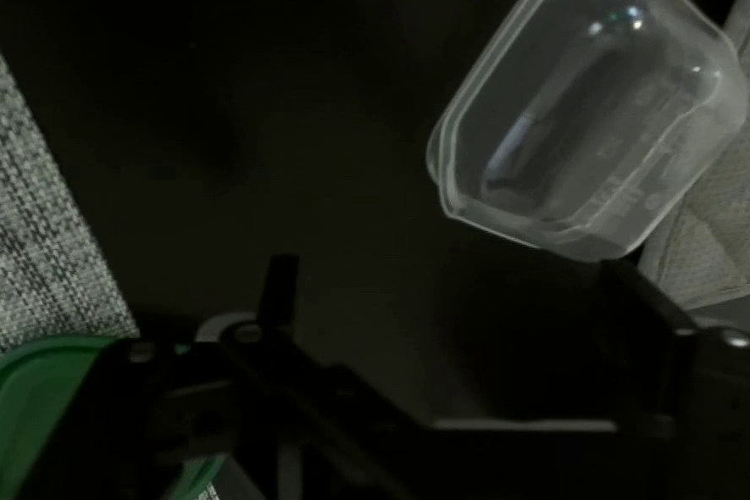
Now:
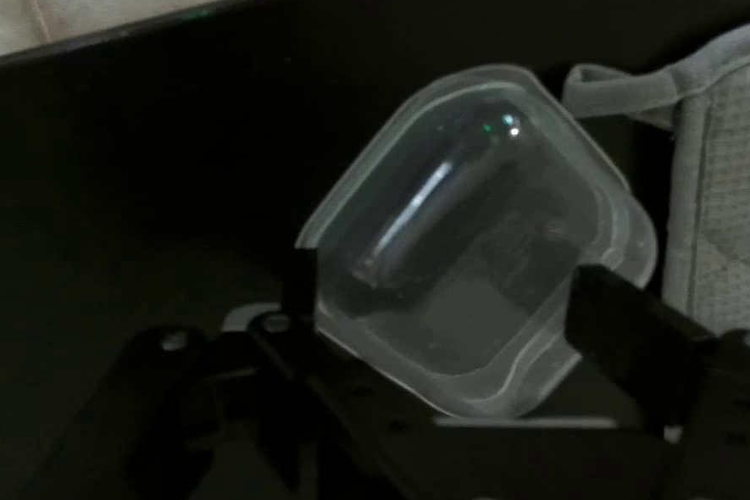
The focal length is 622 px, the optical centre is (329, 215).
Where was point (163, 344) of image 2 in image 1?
on the gripper
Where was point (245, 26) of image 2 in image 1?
out of view
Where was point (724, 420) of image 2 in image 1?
on the gripper
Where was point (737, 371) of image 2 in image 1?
on the gripper
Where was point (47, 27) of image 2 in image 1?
out of view
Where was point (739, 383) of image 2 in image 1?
on the gripper
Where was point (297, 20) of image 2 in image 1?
out of view
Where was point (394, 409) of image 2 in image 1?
on the gripper
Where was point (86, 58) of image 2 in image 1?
out of view
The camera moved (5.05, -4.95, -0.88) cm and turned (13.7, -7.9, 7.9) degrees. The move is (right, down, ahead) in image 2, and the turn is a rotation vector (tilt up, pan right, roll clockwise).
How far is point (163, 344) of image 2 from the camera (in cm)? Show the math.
Same point in image 1: it moves with the camera, so can't triangulate
Depth ~ 11.1 cm
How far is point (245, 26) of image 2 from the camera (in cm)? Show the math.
Same point in image 1: out of view, so can't triangulate
Depth ~ 15.1 cm
